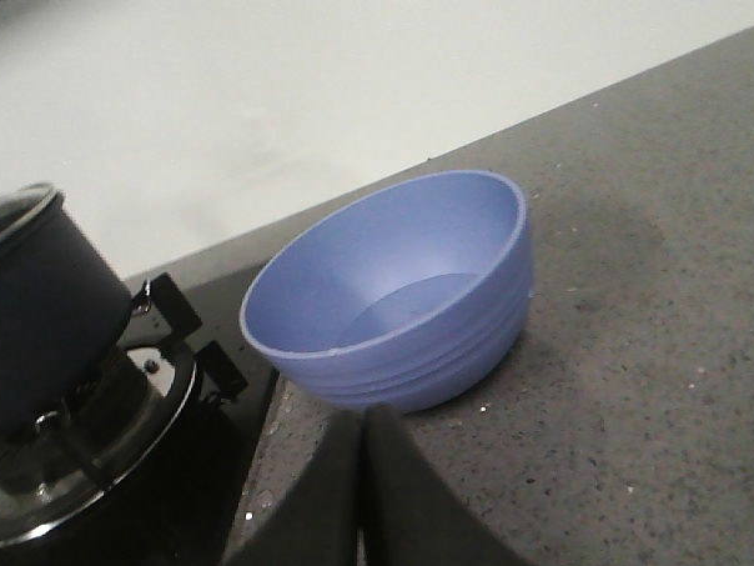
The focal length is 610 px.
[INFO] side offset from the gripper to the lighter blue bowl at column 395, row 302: right by 20 mm
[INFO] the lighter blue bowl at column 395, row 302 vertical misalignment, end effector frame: down by 66 mm
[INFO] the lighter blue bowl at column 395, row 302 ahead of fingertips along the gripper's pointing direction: 237 mm
